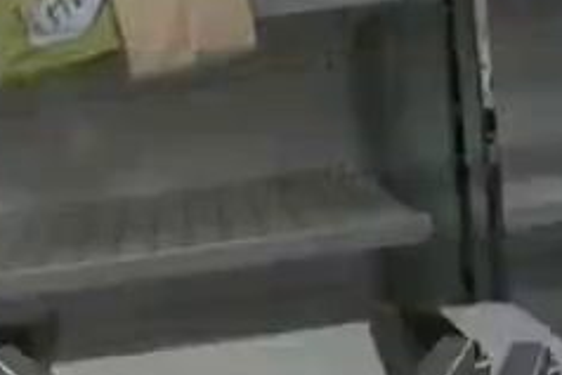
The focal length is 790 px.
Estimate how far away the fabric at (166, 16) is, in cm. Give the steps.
True size ≈ 19.1 cm
Opposite edges: (120, 26), (249, 1)
Apparent size = √((249 - 120)² + (26 - 1)²) = 131 px
Distance from the camera = focal length × true size / apparent size = 790 × 19.1 / 131 = 115.2 cm
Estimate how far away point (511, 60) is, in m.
1.52
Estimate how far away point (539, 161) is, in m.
1.42
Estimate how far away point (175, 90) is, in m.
1.52
